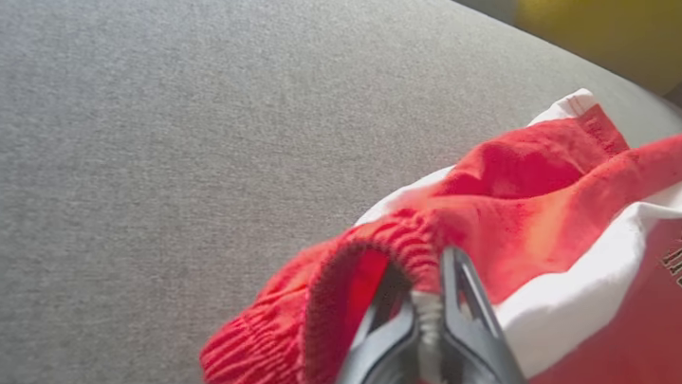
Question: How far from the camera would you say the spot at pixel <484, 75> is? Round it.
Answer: The spot at pixel <484, 75> sits about 31 centimeters away.

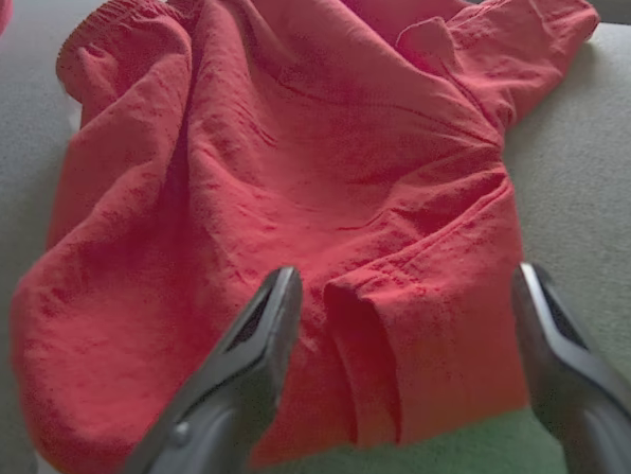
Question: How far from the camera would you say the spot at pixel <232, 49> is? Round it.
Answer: The spot at pixel <232, 49> sits about 25 centimeters away.

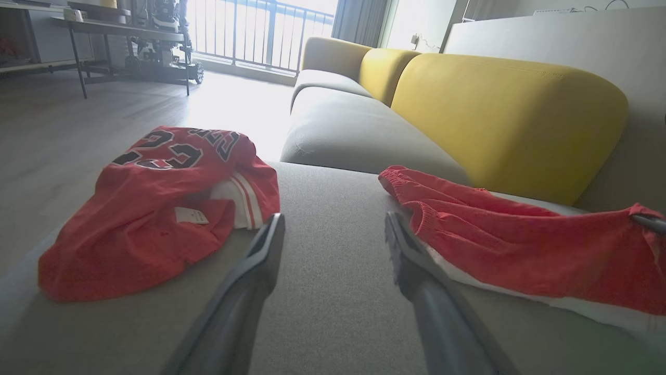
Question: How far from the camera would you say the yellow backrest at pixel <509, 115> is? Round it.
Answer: The yellow backrest at pixel <509, 115> sits about 68 centimeters away.

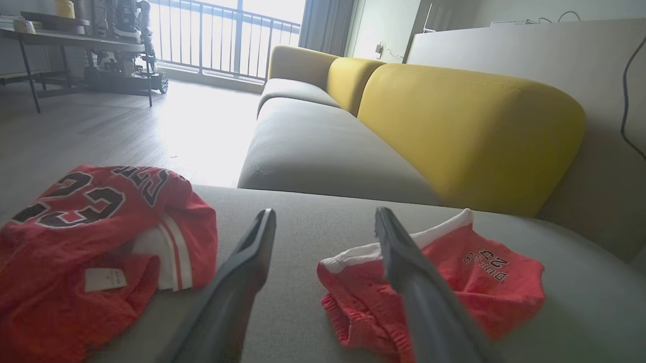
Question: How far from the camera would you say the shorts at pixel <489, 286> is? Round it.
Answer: The shorts at pixel <489, 286> sits about 30 centimeters away.

